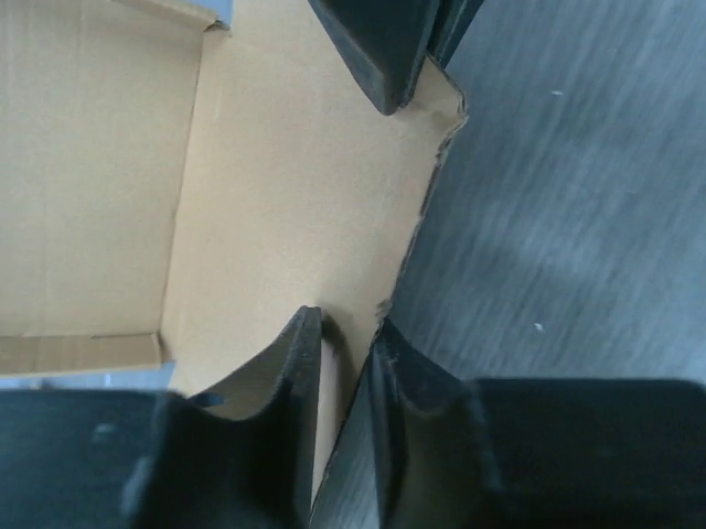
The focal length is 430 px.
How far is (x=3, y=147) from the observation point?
0.629ft

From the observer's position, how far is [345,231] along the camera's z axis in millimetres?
140

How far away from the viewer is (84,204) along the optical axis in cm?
22.0

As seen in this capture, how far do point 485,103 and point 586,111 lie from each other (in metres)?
0.033

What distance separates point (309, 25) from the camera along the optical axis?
0.496ft

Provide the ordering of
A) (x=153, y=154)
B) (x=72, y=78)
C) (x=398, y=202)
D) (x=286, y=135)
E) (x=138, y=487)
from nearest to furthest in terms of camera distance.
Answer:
(x=138, y=487) < (x=398, y=202) < (x=286, y=135) < (x=72, y=78) < (x=153, y=154)

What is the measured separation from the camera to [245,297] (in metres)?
0.197

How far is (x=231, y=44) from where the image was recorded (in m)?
0.194

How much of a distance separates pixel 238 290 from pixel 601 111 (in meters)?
0.158

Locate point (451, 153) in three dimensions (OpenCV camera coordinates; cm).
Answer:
(3.6, -4.2, 16.0)

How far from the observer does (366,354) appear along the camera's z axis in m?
0.131

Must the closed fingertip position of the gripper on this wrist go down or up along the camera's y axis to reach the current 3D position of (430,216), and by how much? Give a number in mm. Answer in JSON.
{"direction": "up", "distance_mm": 37}

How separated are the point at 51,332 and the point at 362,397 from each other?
186 millimetres

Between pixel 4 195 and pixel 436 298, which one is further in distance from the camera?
pixel 4 195

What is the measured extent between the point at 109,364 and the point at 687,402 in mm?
283

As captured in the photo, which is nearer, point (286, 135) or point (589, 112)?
point (589, 112)

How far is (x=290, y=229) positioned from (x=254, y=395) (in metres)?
0.097

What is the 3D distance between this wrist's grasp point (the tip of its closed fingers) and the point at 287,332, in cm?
3.5

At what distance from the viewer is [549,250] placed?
140 millimetres

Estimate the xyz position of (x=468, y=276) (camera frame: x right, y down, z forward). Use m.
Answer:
(0.041, 0.003, 0.157)

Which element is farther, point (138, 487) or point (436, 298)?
point (436, 298)

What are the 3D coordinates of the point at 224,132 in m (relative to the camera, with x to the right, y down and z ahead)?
(-0.061, -0.063, 0.203)

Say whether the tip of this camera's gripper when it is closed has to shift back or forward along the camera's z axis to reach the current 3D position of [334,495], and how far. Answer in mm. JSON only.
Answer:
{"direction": "forward", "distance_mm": 50}

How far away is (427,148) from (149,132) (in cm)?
17.2

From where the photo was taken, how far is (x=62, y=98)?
0.194m

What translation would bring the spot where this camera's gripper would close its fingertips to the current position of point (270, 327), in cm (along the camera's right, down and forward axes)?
(-3.2, 0.7, 3.3)

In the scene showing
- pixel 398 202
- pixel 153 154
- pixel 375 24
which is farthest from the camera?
pixel 153 154
